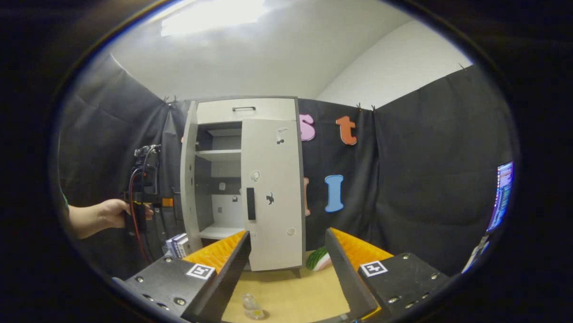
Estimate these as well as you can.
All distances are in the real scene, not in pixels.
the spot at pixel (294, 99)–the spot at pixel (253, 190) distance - 566 millimetres
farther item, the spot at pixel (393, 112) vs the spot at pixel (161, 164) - the spot at pixel (393, 112)
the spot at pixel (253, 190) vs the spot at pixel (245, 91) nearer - the spot at pixel (253, 190)
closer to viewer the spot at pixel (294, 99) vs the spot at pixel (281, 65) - the spot at pixel (294, 99)
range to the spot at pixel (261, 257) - 563 millimetres
